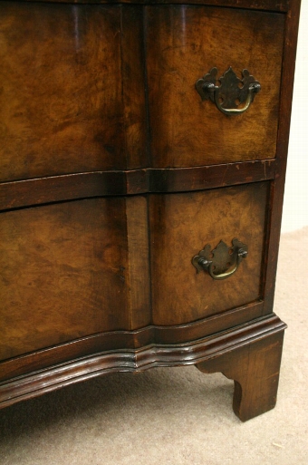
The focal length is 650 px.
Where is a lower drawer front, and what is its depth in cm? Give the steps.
Position in the image: (191, 237)
Opposite edges: (166, 324), (240, 186)
Size in the image = sqrt((240 - 166)^2 + (324 - 186)^2) = 157 px
Physical size: about 22.3 cm
Distance = focal length * physical size / size in the image = 650 * 22.3 / 157 = 92.3 cm
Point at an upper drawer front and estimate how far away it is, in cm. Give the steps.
Position in the image: (189, 63)
Opposite edges: (204, 163), (216, 9)
Size in the image = sqrt((216 - 204)^2 + (163 - 9)^2) = 154 px
Physical size: about 20.1 cm
Distance = focal length * physical size / size in the image = 650 * 20.1 / 154 = 84.8 cm
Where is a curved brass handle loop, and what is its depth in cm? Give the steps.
Position in the image: (229, 91)
Opposite edges: (196, 86), (257, 92)
Size in the image = sqrt((257 - 196)^2 + (92 - 86)^2) = 61 px
Physical size: about 8.2 cm
Distance = focal length * physical size / size in the image = 650 * 8.2 / 61 = 87.4 cm
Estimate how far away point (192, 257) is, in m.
0.920
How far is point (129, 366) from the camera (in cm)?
93.2
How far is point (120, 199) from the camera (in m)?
0.873
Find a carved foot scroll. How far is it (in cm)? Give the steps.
Position in the image: (251, 374)
Opposite edges: (242, 421), (258, 340)
Size in the image = sqrt((258 - 242)^2 + (421 - 340)^2) = 83 px
Physical size: about 13.3 cm
Distance = focal length * physical size / size in the image = 650 * 13.3 / 83 = 104.2 cm
